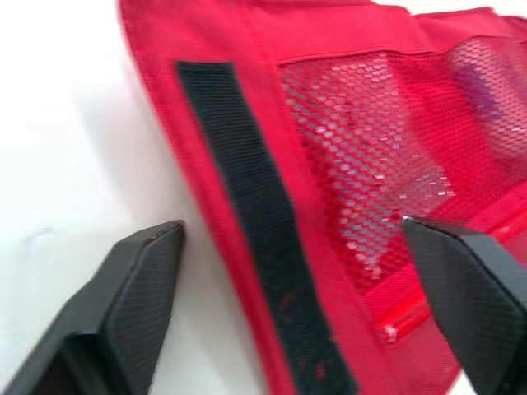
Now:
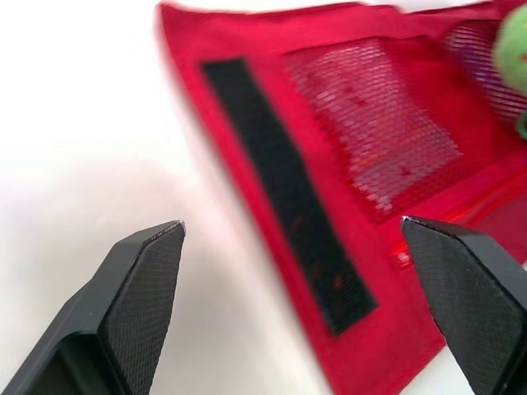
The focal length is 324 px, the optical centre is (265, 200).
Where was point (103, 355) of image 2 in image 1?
on the gripper
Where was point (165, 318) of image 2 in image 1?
on the gripper
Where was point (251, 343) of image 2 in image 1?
out of view
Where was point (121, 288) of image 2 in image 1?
on the gripper
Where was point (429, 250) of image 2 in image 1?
on the gripper
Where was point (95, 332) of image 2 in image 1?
on the gripper
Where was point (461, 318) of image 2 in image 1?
on the gripper
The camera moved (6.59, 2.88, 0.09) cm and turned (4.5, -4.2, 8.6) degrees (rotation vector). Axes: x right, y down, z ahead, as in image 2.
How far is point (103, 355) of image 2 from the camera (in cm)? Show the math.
Same point in image 1: it moves with the camera, so can't triangulate
Depth by eye: about 5.7 cm
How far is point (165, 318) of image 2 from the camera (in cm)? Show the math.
Same point in image 1: it moves with the camera, so can't triangulate
Depth by eye: about 8.4 cm
